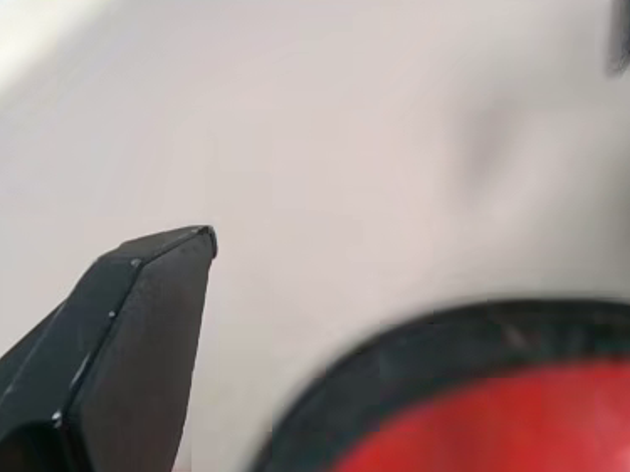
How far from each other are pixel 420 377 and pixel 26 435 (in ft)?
0.587

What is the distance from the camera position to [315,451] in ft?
0.711

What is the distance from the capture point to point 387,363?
9.17 inches

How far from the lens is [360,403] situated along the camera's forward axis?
0.225 metres

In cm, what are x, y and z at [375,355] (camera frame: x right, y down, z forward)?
(2.2, 4.3, 23.7)

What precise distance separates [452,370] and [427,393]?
0.039 ft

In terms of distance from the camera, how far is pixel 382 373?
231 mm

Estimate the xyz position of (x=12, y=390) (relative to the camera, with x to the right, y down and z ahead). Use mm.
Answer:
(-28, 14, 65)

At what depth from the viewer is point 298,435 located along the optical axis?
0.730 ft

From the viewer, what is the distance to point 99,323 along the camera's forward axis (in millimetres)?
70

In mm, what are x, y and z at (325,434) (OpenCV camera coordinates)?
(4, 65, 220)

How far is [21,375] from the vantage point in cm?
6.6

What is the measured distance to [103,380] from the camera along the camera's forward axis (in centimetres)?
6.7

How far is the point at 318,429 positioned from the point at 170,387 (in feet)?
0.477

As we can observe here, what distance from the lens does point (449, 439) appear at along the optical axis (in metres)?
0.212

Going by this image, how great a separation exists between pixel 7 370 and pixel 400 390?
174 millimetres
